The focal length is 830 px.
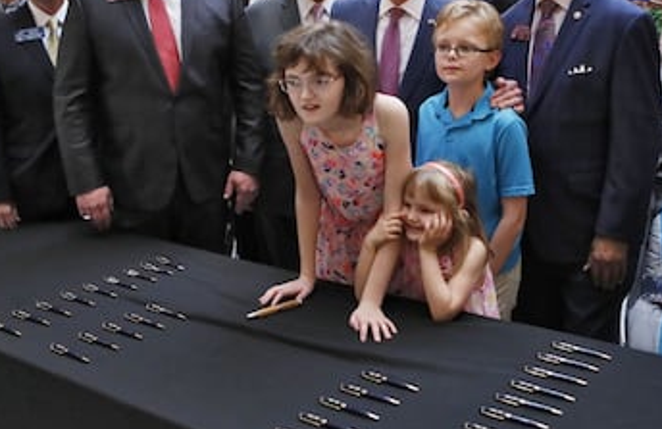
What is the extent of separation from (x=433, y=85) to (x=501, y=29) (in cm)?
41

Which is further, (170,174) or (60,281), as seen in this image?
(170,174)

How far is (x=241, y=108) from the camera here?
3.02m

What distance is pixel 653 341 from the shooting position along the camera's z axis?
2883 mm

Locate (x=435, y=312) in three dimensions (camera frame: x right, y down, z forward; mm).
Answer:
(243, 226, 1924)

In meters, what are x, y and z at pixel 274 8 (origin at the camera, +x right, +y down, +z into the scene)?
(-0.22, -0.81, 3.30)

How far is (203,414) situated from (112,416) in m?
0.21

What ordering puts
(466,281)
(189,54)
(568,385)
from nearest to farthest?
(568,385), (466,281), (189,54)

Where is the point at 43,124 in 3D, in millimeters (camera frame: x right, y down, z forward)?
(-1019, -328, 3106)

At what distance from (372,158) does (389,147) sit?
0.05m

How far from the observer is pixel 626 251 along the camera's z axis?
7.65 ft

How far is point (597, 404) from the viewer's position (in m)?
1.51

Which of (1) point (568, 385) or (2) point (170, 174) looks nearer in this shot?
(1) point (568, 385)

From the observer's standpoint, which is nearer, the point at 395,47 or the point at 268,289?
the point at 268,289

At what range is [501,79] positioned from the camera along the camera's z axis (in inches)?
94.0

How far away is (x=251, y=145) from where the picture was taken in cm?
300

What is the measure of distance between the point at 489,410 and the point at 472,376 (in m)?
0.14

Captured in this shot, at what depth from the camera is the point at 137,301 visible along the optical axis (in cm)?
214

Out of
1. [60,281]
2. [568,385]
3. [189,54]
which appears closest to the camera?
[568,385]

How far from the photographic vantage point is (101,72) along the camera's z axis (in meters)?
2.85

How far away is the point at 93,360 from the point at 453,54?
1.17 m

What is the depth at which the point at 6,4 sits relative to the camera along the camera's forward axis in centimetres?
458

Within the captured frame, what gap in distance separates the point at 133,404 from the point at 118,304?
544 mm
